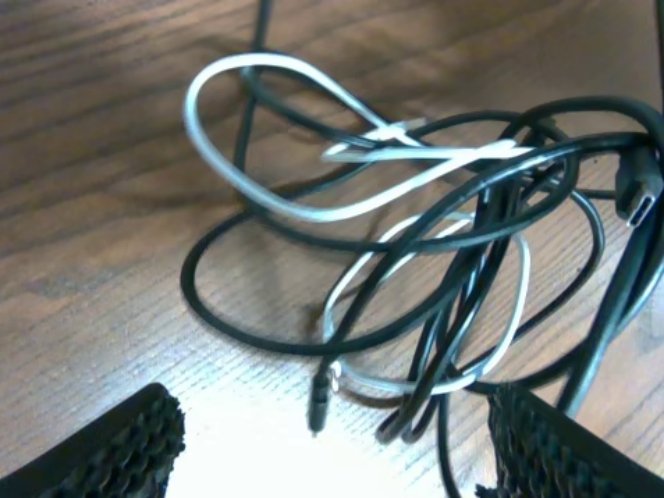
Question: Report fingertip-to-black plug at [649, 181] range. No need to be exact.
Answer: Roughly 106 mm.

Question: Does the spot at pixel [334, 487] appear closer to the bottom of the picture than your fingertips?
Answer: Yes.

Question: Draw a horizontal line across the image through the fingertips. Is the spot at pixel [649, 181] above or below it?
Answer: Above.

